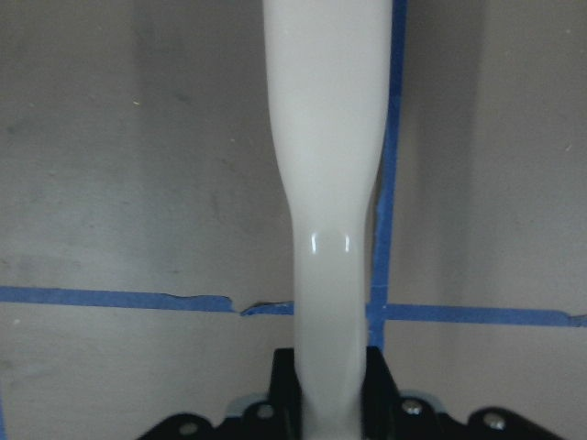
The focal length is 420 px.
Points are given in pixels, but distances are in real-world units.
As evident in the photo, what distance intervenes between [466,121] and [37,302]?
0.272 meters

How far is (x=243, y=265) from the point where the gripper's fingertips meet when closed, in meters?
0.104

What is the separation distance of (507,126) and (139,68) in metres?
0.199

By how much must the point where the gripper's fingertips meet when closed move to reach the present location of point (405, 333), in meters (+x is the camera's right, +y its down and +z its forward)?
(0.053, 0.009, 0.094)

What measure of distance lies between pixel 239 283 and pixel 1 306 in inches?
5.93

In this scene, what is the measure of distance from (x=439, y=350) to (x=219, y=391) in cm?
13.9

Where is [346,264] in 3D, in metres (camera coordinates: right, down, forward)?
(0.015, 0.015, 0.132)

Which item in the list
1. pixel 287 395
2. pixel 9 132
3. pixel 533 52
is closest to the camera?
pixel 287 395

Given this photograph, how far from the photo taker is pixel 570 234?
23.6cm

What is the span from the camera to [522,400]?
26.0 cm

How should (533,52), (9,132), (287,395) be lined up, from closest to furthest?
(287,395), (533,52), (9,132)

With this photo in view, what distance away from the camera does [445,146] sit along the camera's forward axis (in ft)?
0.748

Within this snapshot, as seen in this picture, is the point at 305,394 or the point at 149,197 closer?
the point at 305,394

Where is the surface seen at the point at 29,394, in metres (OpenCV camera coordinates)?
(-0.175, 0.116, 0.274)

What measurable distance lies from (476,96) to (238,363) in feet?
0.677

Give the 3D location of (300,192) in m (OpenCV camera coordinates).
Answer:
(0.000, -0.008, 0.133)

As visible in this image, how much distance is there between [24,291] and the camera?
25.8 centimetres

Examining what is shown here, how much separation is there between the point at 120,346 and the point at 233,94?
168 mm

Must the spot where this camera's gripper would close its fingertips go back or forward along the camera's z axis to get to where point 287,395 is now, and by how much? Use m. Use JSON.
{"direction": "back", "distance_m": 0.036}

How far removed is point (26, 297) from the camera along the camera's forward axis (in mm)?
259

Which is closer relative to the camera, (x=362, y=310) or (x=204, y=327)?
(x=362, y=310)

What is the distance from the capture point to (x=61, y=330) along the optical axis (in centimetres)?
26.3

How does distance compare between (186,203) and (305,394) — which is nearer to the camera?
(305,394)

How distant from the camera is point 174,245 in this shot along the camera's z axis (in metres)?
0.248

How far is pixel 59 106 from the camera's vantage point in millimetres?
233

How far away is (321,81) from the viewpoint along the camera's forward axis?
0.418 feet

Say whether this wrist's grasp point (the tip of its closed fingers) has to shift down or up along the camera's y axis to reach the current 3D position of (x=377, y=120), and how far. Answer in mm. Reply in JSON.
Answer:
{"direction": "up", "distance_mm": 90}
